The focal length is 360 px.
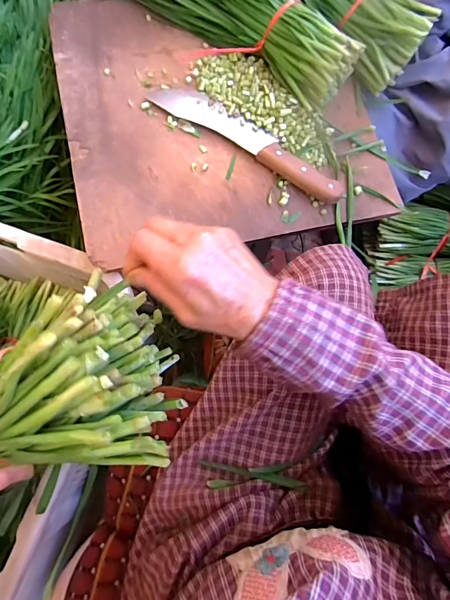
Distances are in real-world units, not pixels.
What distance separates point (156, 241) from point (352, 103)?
1.439 ft

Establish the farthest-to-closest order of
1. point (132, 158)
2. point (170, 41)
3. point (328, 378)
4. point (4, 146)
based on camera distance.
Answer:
point (4, 146) → point (170, 41) → point (132, 158) → point (328, 378)

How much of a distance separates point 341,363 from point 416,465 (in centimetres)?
12.0

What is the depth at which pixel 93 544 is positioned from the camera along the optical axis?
0.479 meters

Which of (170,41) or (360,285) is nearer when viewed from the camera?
(360,285)

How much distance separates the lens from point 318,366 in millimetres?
258

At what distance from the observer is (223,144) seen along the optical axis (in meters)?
0.495

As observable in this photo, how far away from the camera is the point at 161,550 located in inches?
14.56

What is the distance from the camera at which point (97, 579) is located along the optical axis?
0.450 m

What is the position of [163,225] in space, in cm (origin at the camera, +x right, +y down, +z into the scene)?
(-4.5, -5.5, 26.8)

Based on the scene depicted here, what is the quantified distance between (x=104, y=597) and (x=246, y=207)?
0.515 meters

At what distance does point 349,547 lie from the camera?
0.277 meters

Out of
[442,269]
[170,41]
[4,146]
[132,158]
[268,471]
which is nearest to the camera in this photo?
[268,471]

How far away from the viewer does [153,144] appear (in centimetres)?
48.7

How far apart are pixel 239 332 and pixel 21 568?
1.207 feet

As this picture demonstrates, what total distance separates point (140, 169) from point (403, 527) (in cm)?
51.3

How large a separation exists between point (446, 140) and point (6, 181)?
694mm

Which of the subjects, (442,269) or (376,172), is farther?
(442,269)

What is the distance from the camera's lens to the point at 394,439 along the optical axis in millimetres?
283

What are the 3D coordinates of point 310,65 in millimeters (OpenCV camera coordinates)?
(109, -299, 459)

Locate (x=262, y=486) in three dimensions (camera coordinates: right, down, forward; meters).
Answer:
(0.039, 0.195, 0.380)

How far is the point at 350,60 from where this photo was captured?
47.2cm

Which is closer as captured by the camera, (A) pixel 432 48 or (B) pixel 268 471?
(B) pixel 268 471
